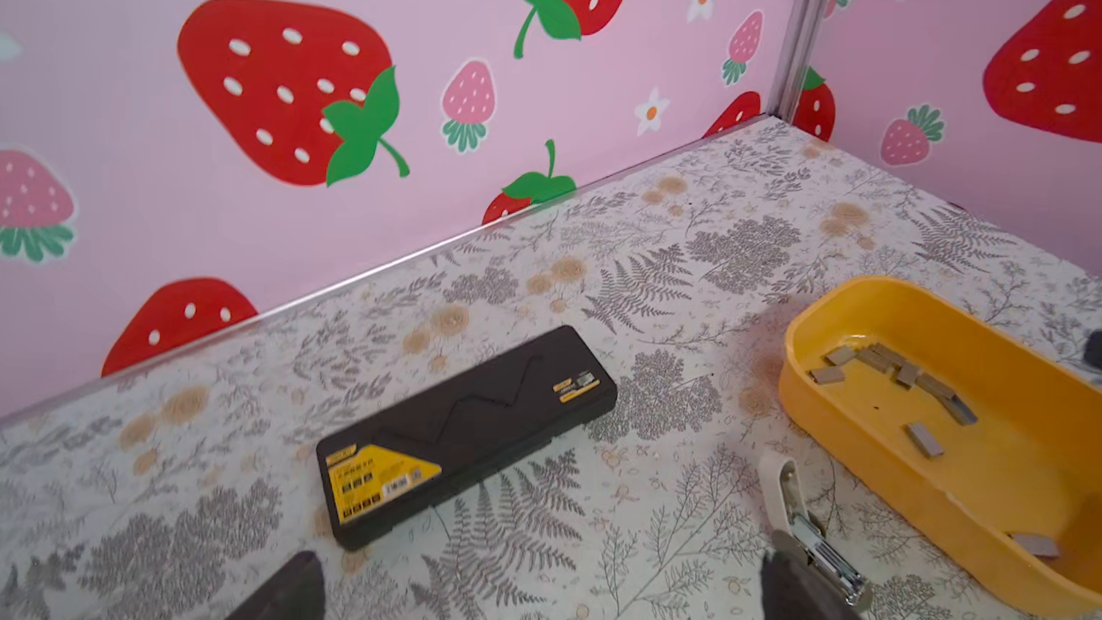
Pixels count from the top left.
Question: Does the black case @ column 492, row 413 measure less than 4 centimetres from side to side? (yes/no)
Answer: no

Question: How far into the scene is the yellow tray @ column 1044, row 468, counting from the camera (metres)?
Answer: 0.383

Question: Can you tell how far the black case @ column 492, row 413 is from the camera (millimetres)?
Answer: 419

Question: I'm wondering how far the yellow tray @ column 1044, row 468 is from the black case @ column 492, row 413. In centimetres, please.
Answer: 44.2

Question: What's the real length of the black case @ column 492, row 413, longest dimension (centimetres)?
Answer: 24.3

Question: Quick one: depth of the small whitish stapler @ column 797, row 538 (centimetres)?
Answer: 33.8

